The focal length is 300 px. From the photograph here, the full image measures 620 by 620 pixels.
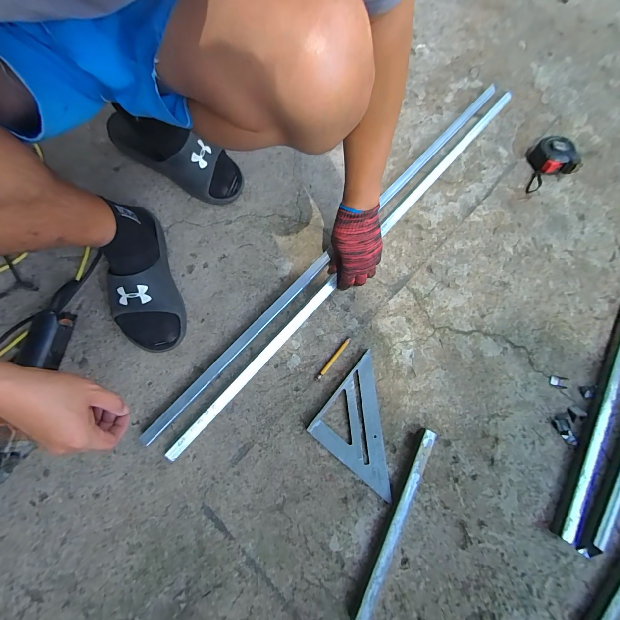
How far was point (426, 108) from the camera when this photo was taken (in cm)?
71.0

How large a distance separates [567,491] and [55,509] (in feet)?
2.708

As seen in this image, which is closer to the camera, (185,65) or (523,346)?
(185,65)

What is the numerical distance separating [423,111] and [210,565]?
3.241 feet

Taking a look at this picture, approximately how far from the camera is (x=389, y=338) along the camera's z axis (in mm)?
567

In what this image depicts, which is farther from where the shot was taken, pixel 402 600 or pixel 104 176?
pixel 104 176

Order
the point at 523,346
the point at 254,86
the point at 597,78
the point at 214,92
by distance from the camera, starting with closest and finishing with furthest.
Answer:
the point at 254,86 < the point at 214,92 < the point at 523,346 < the point at 597,78

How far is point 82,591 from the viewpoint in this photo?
1.449 feet

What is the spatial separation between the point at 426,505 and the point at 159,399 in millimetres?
480

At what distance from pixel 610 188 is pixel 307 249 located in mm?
716

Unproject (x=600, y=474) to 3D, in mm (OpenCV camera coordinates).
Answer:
(485, 274, 499)

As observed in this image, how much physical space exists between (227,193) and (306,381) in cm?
40.4

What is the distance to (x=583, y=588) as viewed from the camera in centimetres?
46.1

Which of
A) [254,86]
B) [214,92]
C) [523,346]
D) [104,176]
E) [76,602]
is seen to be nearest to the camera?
[254,86]

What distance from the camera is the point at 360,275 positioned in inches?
20.94

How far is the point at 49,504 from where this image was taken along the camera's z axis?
18.47 inches

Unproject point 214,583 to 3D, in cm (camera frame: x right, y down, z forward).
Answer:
(-14.3, 41.0, 45.0)

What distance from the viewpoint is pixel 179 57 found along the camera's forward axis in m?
0.280

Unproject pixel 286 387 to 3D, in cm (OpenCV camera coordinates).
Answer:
(-4.1, 13.9, 53.6)

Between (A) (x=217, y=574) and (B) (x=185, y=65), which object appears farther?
(A) (x=217, y=574)

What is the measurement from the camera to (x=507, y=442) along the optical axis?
20.53 inches

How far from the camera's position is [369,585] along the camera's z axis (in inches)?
17.28

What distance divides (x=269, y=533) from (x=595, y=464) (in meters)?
0.549
